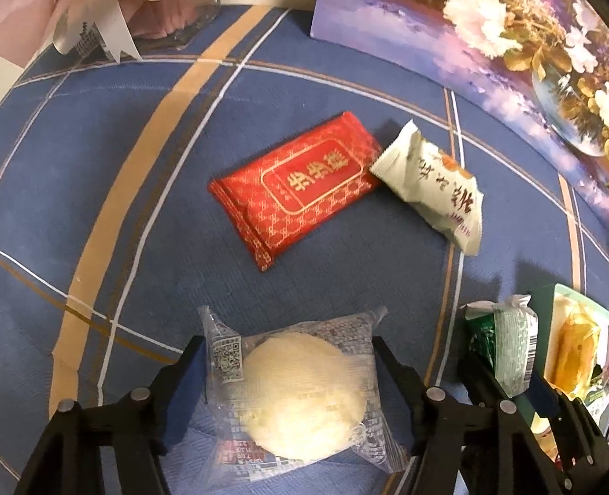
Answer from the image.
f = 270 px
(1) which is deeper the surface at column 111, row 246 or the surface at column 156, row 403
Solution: The surface at column 111, row 246.
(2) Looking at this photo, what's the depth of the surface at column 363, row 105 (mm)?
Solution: 193 mm.
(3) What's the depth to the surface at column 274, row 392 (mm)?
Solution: 93 mm.
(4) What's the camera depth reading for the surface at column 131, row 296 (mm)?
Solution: 130 mm.
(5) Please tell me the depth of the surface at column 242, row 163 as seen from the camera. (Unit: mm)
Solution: 163 mm.
